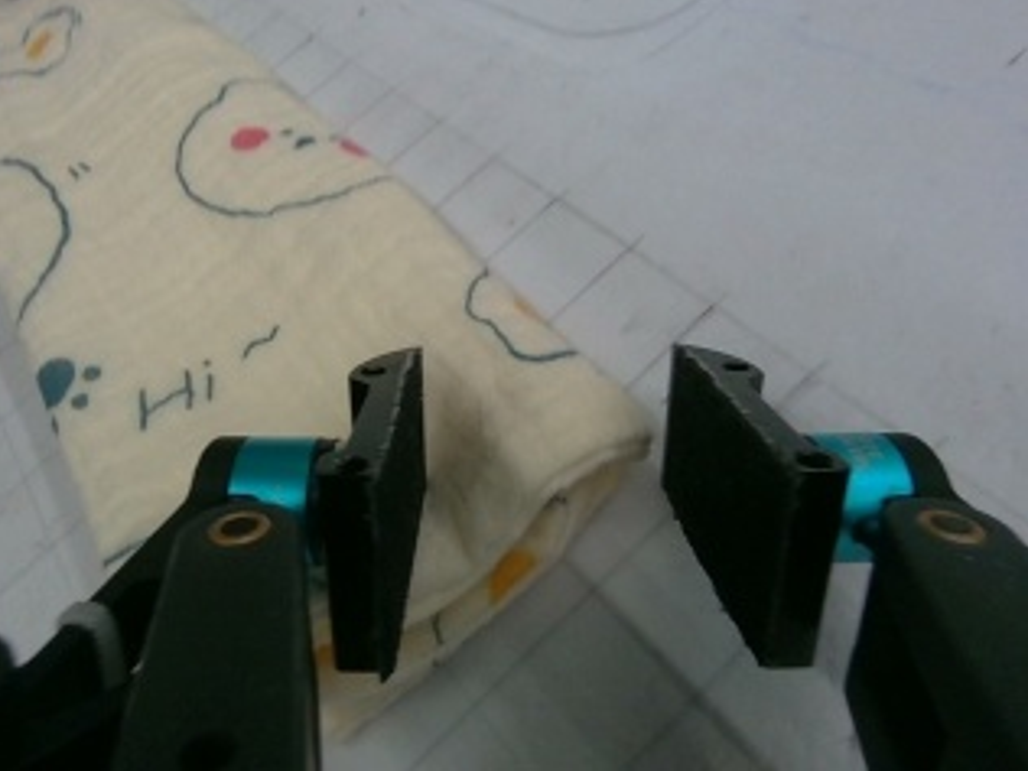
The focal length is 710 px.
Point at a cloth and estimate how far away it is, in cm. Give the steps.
Position in the image: (219, 258)
Opposite edges: (60, 436), (340, 137)
Size in pixels = √((340 - 60)² + (436 - 137)²) = 410 px
Real size ≈ 7.5 cm
Distance from the camera = focal length × real size / size in pixels = 710 × 7.5 / 410 = 13.0 cm
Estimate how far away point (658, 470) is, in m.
0.10
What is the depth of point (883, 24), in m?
0.14
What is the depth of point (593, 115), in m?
0.15
